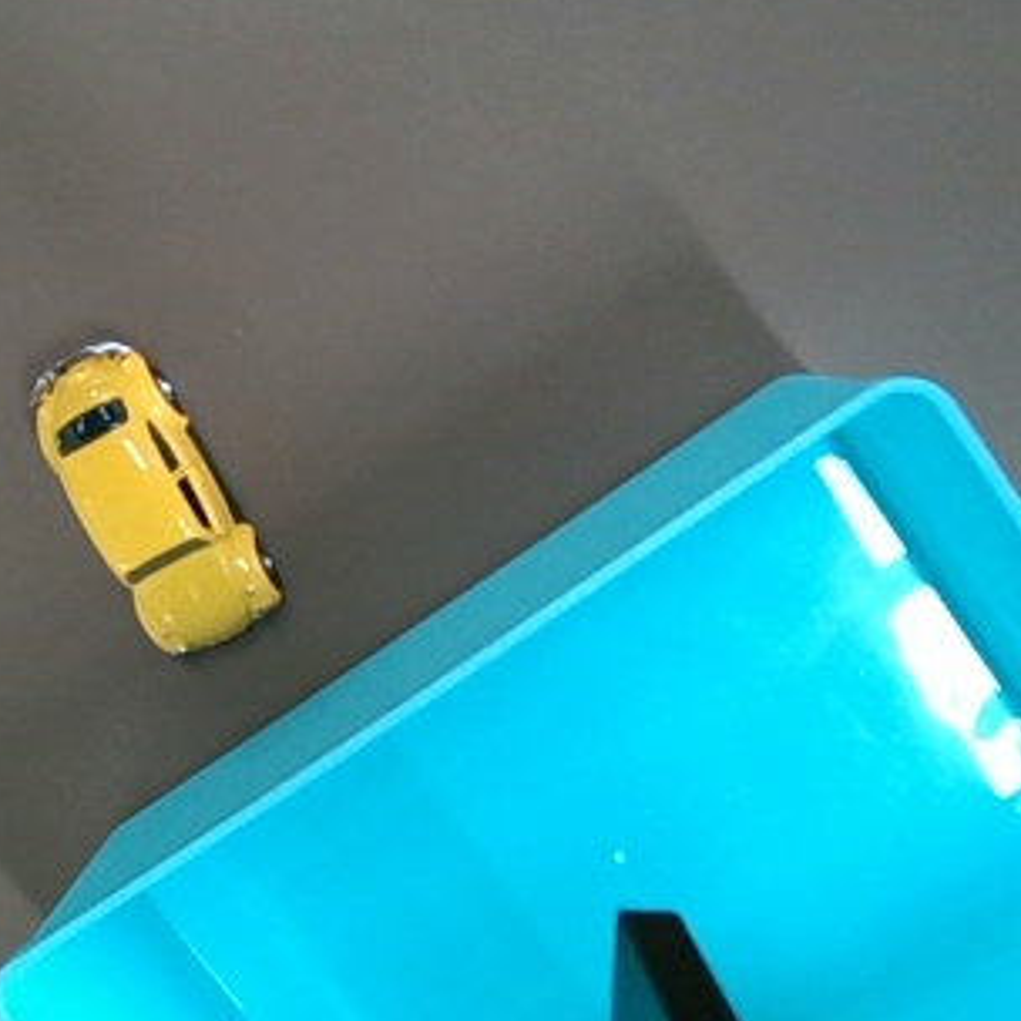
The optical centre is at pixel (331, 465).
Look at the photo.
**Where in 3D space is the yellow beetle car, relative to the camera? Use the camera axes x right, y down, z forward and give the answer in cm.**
(-7.1, -1.3, 41.8)

